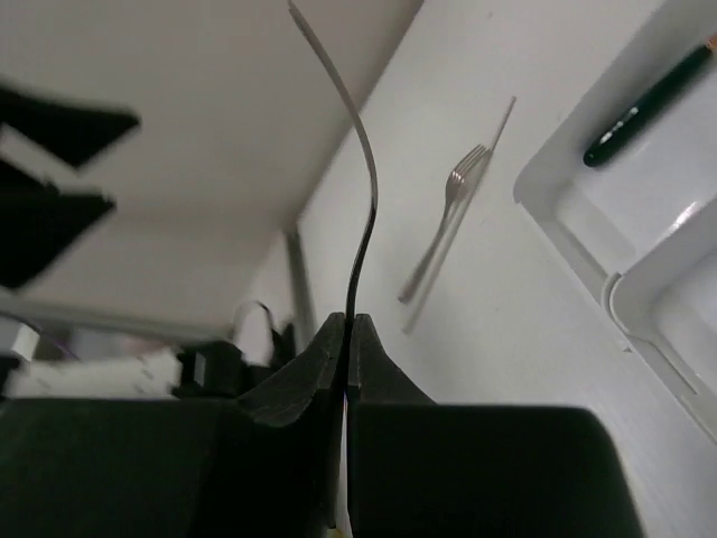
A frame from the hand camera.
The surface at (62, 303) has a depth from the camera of 797 mm.
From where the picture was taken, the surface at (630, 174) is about 265 mm away.
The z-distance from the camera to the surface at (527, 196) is 296 mm.
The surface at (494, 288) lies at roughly 347 mm from the camera.
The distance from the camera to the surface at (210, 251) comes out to 791 mm.
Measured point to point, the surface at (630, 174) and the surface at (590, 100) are 51 mm apart.
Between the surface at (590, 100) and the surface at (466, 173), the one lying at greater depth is the surface at (466, 173).
